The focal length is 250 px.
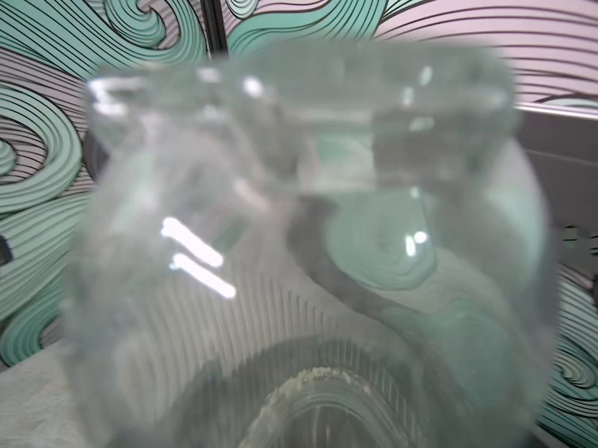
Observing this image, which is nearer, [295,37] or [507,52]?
[507,52]

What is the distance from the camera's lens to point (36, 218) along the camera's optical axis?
0.48 m

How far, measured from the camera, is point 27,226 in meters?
0.48

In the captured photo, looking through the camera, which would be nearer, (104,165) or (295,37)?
(295,37)

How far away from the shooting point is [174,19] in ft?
1.69

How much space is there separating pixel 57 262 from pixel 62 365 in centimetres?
17.5

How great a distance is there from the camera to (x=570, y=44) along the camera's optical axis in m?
0.20

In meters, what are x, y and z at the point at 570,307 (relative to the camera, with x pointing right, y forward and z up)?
(0.332, 0.279, -0.095)

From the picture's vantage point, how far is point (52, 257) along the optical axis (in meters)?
0.52

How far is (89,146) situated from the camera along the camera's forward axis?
0.50 meters

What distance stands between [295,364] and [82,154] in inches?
21.48

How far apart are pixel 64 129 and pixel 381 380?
61.4 cm

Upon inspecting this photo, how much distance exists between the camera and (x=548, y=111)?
21.4 cm

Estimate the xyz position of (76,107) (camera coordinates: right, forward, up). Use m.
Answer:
(-0.383, 0.470, 0.189)

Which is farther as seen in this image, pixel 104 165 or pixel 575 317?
pixel 104 165

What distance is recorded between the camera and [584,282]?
0.852 ft

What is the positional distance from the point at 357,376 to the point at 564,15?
33.5 centimetres

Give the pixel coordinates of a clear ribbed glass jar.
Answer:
(305, 232)
